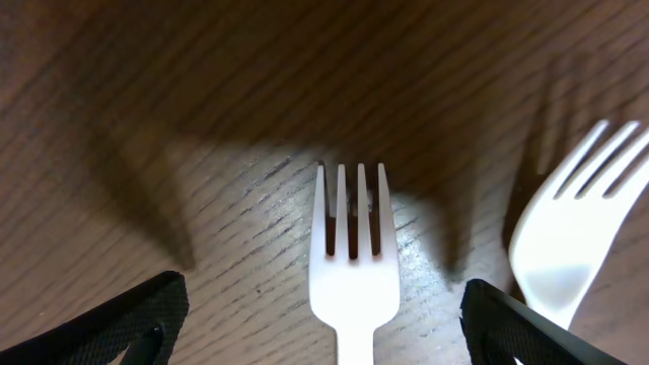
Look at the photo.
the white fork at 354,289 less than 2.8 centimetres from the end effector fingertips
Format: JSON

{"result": true}

